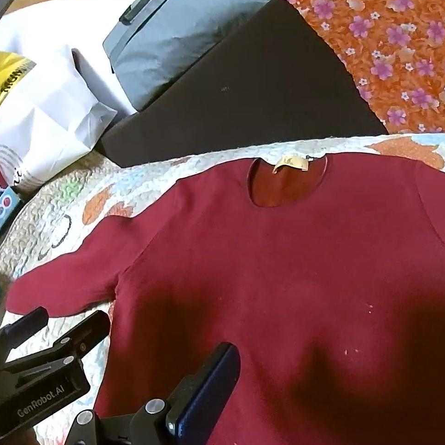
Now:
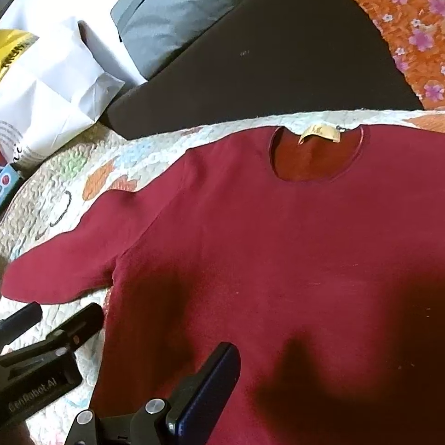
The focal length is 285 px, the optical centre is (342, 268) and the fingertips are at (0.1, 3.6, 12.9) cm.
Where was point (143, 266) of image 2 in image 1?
[143, 281]
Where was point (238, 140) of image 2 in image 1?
[220, 171]
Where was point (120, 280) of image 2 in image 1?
[122, 294]
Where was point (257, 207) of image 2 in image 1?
[237, 230]
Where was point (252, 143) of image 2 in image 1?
[233, 174]
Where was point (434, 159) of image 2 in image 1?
[386, 181]
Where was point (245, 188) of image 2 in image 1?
[226, 214]
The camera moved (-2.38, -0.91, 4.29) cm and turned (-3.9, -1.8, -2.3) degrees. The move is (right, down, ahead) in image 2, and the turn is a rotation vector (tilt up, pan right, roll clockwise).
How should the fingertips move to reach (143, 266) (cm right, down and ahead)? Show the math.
In image 1: (143, 281)
Lens distortion: too large to triangulate
Depth by eye ≈ 21.0 cm
Right of the camera ≈ -17.9 cm
Down from the camera ≈ -0.2 cm
Offset = (right, down, depth) - fingertips = (-17.9, -0.2, 21.0) - (0.1, 3.6, 12.9) = (-18.0, -3.8, 8.1) cm
Is that point where the fingertips would close? no
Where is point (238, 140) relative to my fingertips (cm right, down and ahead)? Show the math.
In image 1: (220, 171)
Lens distortion: too large to triangulate
Depth by eye ≈ 28.3 cm
Right of the camera ≈ -11.8 cm
Down from the camera ≈ -14.5 cm
Offset = (right, down, depth) - fingertips = (-11.8, -14.5, 28.3) - (0.1, 3.6, 12.9) = (-11.9, -18.1, 15.4) cm
Is that point where the fingertips would close? no
